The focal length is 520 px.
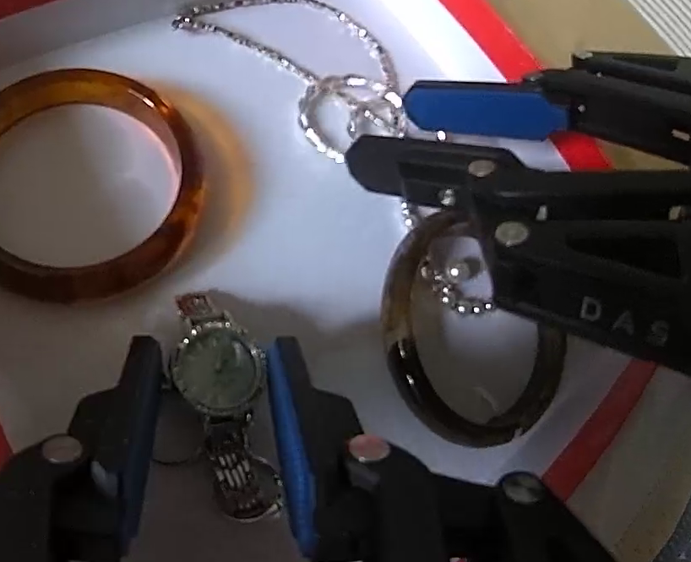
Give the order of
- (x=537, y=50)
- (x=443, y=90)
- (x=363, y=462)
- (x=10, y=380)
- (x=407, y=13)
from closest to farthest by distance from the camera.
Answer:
1. (x=363, y=462)
2. (x=10, y=380)
3. (x=443, y=90)
4. (x=407, y=13)
5. (x=537, y=50)

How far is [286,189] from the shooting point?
0.160 metres

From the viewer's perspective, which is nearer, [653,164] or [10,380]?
[10,380]

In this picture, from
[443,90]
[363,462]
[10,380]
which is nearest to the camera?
[363,462]

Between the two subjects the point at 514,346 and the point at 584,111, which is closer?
the point at 584,111

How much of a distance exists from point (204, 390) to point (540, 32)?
250mm

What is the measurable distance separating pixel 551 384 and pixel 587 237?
84 mm

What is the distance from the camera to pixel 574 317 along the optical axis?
9.7 centimetres

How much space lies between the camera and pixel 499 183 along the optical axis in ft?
0.385

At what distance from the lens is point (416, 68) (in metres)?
0.205

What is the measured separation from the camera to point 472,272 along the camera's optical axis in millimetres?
178

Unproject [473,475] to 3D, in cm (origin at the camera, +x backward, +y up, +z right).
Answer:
(-15.4, -6.1, 4.3)

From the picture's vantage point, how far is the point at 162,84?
0.155 m

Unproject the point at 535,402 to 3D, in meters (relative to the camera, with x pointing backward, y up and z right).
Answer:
(-0.162, -0.041, 0.065)

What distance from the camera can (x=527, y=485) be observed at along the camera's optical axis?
0.078 metres

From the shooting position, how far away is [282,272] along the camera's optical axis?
151mm

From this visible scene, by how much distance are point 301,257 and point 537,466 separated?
0.107 m

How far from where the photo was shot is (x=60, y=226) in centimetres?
12.7

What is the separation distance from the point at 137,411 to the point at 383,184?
98 millimetres

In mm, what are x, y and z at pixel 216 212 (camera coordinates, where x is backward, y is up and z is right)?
(-148, 20, -38)

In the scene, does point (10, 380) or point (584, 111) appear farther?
point (584, 111)

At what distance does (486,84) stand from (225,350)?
118mm

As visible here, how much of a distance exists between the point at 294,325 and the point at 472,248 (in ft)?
0.238
